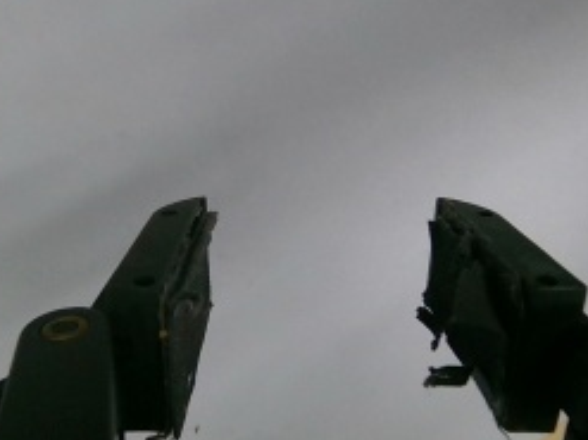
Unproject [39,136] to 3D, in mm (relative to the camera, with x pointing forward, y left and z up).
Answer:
(172, 87, 28)

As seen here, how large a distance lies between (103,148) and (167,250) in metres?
0.108

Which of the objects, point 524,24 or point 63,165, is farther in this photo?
point 524,24

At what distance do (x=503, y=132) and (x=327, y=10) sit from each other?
94 mm

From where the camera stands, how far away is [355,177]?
0.207 m

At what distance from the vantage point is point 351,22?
0.684 ft

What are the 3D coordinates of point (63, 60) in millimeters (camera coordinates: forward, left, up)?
(175, 80, 55)

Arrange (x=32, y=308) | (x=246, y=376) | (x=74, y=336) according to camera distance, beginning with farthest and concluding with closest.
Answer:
(x=246, y=376), (x=32, y=308), (x=74, y=336)

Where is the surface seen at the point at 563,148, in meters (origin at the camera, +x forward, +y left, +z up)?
(0.239, -0.123, 0.033)

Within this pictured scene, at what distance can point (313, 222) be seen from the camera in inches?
7.90

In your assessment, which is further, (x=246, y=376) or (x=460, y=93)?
(x=460, y=93)

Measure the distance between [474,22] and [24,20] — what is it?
18.1cm

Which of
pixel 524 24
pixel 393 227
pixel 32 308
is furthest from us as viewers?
pixel 524 24

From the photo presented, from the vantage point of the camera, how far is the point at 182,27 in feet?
0.616

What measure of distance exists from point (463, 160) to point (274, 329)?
0.107 meters

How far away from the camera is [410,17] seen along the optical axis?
217 millimetres

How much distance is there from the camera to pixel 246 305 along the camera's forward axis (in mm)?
192

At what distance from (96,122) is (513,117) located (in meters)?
0.175

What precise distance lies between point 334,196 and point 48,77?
112 mm

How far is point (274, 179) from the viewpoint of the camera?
0.197 metres

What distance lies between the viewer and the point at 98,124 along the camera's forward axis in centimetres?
17.8

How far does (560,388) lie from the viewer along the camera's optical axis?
78 mm

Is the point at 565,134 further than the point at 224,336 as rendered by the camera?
Yes
